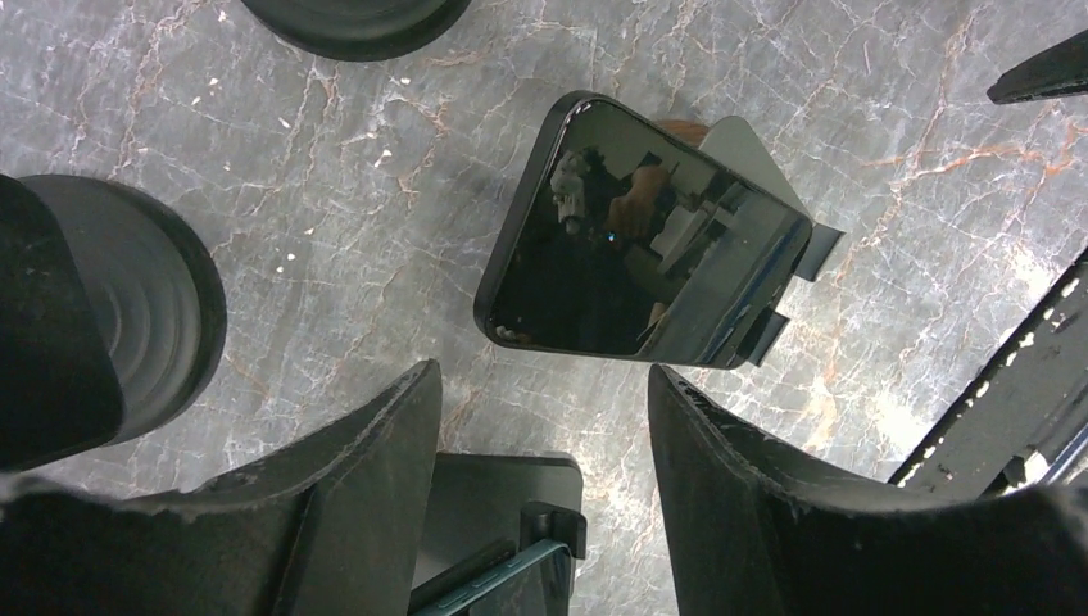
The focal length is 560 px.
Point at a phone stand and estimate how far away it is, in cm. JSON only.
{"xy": [730, 144], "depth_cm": 18.3}
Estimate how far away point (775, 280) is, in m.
0.23
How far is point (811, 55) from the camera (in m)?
0.25
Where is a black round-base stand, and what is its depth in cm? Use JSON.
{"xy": [149, 275], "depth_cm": 21.9}
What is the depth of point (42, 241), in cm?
14.2
